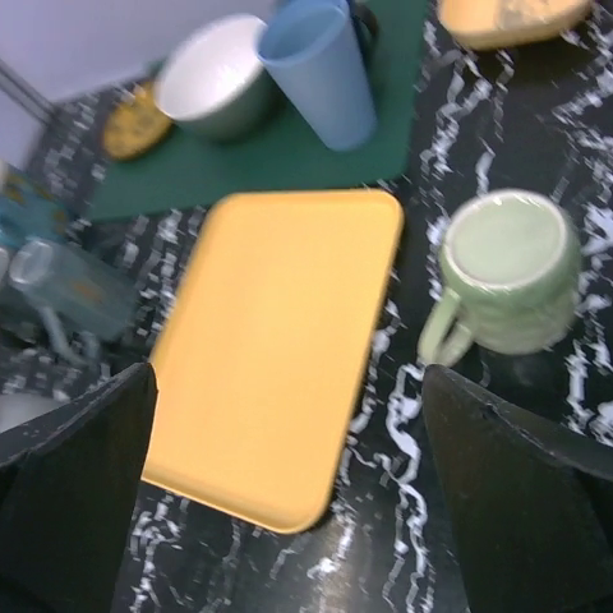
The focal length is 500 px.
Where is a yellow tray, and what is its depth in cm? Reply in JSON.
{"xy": [258, 356], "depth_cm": 45.8}
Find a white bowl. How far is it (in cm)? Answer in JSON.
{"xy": [227, 73], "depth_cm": 61.9}
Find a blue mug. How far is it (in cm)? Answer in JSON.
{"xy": [17, 211], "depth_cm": 63.6}
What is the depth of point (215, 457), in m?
0.434
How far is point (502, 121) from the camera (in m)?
0.453
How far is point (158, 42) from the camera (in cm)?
75.4
